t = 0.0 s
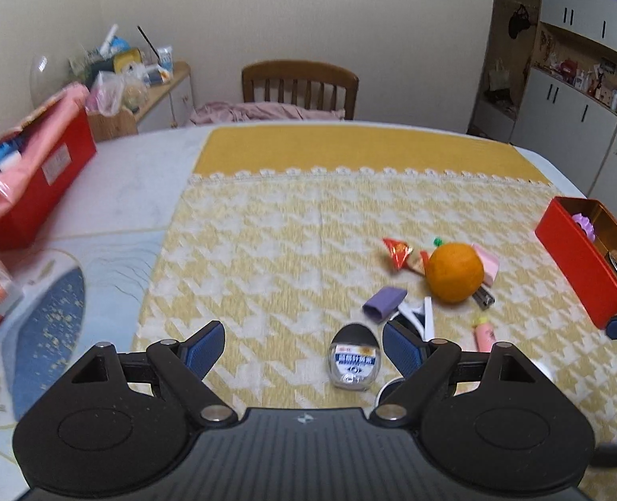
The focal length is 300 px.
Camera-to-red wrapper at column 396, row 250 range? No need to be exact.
27 cm
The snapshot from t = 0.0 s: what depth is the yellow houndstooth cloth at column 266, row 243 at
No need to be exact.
30 cm
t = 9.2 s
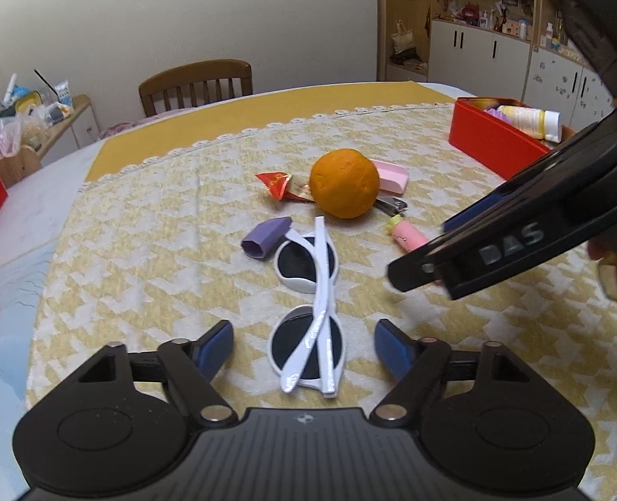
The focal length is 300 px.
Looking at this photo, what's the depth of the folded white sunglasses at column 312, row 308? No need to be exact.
17 cm
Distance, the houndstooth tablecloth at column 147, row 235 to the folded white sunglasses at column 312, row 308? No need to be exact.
16 cm
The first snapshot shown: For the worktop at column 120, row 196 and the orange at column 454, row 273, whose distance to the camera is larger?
the worktop
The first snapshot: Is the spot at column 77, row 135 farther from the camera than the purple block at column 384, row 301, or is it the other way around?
the spot at column 77, row 135
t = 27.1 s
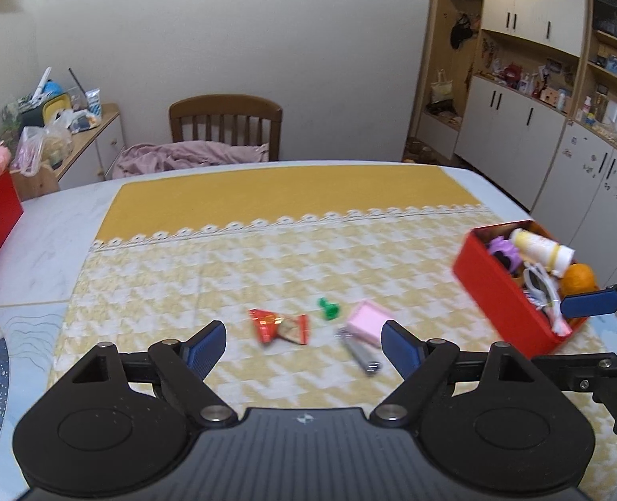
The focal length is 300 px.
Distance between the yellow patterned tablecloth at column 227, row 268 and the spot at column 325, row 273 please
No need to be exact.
11 cm
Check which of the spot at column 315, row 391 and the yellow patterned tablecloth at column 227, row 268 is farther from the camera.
the yellow patterned tablecloth at column 227, row 268
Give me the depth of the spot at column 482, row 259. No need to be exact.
31 cm
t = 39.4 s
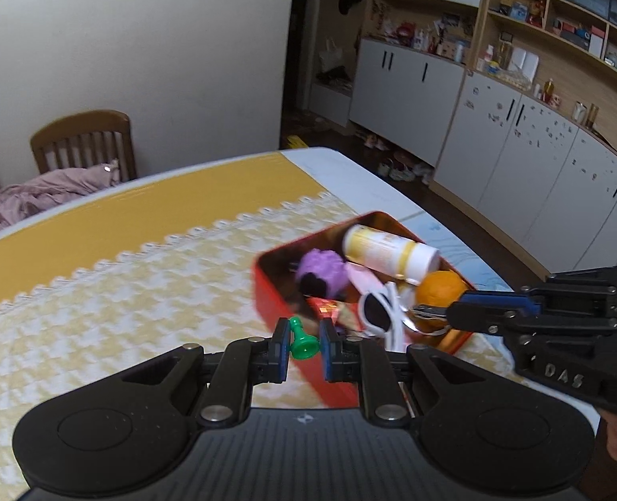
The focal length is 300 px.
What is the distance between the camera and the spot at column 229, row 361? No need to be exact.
8 cm
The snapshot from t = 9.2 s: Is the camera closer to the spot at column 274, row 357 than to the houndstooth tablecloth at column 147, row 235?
yes
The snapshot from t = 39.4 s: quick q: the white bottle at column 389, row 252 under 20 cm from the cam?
no
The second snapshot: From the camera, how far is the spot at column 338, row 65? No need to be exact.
117 cm
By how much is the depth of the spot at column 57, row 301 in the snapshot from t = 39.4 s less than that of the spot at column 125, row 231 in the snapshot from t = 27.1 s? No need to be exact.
11 cm
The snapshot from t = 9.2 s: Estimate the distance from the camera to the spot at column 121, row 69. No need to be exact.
79 cm
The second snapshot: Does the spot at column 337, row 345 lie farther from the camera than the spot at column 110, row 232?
no
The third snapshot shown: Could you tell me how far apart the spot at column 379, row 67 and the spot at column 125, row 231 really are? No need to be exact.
119 cm
